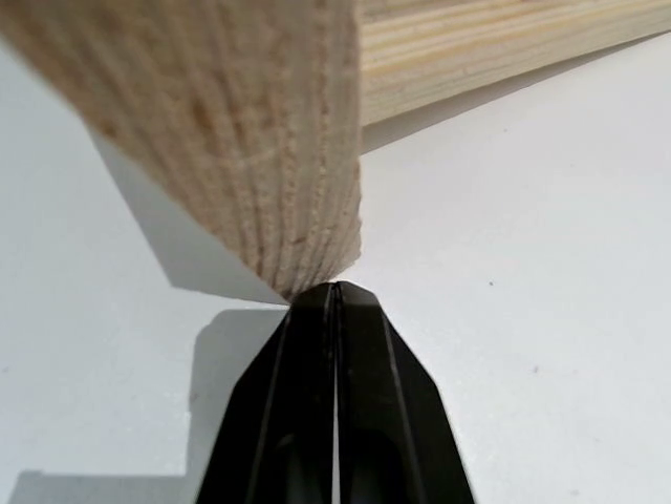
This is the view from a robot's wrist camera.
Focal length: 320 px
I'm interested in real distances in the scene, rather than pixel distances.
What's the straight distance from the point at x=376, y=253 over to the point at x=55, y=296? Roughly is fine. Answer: 0.10m.
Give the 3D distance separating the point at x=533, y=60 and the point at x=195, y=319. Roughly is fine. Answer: 0.15m.
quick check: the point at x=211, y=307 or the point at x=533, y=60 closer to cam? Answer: The point at x=211, y=307.
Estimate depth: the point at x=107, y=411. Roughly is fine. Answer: 0.08m.
